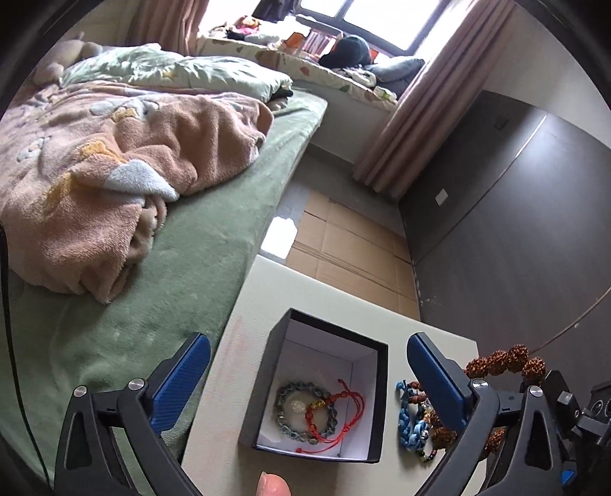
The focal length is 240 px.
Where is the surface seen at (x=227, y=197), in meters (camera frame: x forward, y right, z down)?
(0.320, -0.117, -0.099)

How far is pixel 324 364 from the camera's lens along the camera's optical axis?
0.227 metres

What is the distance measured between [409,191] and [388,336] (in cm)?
157.1

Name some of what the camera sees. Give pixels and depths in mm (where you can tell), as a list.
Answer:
- cream table (260, 305): 242 mm
- red cord bracelet (344, 416)
- green bed (214, 229): 277 mm
- grey-green bead bracelet (285, 420)
- black jewelry box (367, 405): 183 mm

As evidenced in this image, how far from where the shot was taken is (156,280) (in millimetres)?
204

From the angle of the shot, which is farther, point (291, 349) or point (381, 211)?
point (381, 211)

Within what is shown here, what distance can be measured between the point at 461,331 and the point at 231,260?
87.7 cm

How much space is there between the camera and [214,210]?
0.968 ft

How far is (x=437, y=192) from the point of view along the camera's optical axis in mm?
1227

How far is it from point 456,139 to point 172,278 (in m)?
1.675

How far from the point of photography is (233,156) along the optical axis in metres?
0.337

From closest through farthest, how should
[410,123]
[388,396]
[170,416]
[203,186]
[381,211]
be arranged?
[170,416], [388,396], [203,186], [410,123], [381,211]

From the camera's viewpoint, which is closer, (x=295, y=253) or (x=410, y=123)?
(x=295, y=253)

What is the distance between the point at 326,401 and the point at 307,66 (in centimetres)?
166.4

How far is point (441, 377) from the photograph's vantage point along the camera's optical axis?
0.072 metres

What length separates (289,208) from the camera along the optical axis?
3.634 feet

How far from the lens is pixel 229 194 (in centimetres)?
32.6

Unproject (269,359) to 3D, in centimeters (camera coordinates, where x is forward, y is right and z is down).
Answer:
(17.4, -3.0, 7.5)
